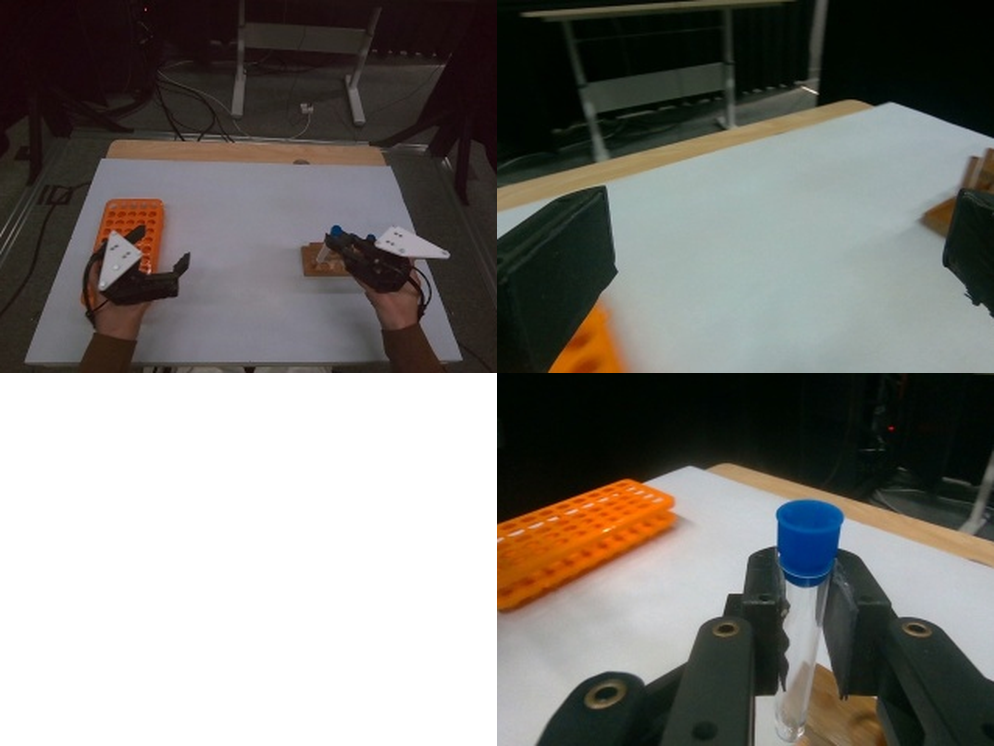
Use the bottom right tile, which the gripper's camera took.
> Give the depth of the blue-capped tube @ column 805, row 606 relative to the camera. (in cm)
Roughly 7.8cm
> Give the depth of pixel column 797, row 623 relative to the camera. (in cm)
Roughly 8.2cm
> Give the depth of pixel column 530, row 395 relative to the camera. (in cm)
Roughly 98.6cm
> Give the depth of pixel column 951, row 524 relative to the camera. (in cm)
Roughly 162.5cm
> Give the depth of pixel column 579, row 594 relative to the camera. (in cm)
Roughly 39.2cm
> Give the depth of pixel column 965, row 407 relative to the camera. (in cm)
Roughly 134.6cm
